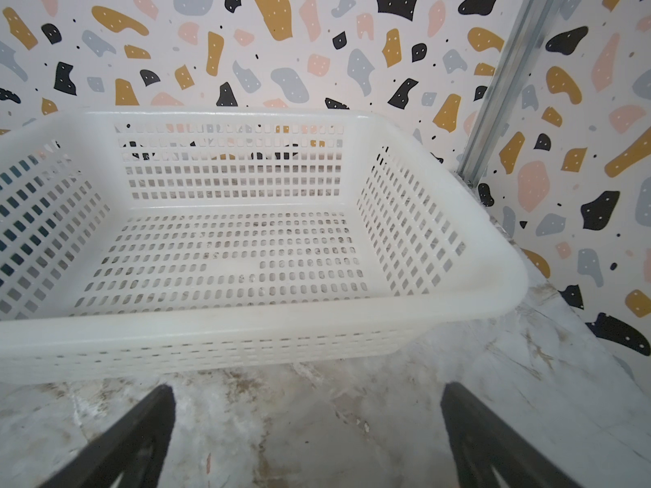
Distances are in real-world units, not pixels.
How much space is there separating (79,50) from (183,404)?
0.461 metres

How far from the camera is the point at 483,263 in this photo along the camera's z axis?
0.157 metres

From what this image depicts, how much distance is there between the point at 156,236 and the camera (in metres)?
0.285

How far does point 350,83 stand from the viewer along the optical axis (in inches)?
16.04

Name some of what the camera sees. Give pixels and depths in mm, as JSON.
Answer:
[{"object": "white basket", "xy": [220, 334], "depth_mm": 106}]

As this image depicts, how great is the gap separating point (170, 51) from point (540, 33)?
0.489 metres

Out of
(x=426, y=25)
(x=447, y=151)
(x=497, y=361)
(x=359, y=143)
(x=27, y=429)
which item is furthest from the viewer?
(x=447, y=151)

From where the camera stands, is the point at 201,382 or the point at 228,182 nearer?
the point at 201,382

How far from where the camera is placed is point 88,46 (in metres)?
0.353

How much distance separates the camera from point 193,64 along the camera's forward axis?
37.7 cm

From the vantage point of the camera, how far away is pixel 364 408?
0.187 m

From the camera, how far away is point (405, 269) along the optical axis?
0.231 meters

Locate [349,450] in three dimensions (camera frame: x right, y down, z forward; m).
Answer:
(0.014, 0.118, 0.170)

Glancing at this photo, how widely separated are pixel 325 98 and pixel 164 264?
1.041ft

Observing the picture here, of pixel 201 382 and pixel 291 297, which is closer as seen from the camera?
pixel 201 382

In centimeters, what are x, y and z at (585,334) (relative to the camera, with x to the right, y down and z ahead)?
(22.2, 7.3, 24.9)

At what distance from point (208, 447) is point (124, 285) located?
157 millimetres

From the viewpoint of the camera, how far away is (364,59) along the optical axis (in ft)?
1.283
